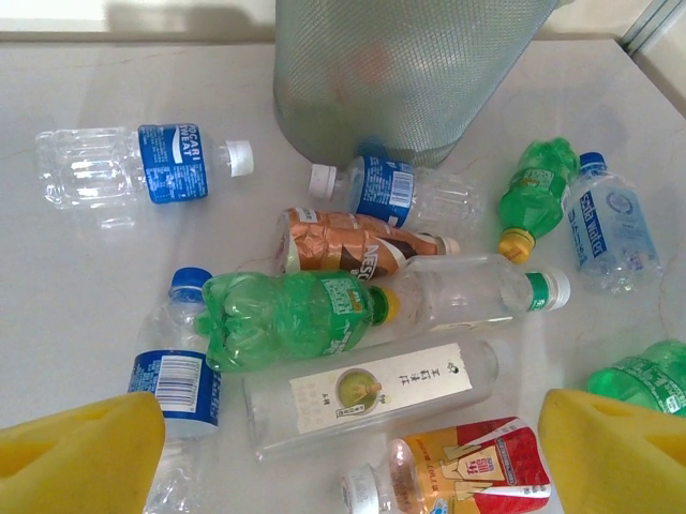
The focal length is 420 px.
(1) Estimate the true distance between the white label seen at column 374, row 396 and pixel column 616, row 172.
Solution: 469mm
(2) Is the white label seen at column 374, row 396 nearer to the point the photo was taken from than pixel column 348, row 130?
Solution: yes
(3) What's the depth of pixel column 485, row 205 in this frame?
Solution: 456mm
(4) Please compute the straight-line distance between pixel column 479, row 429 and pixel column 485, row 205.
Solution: 253mm
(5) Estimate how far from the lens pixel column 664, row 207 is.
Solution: 524mm
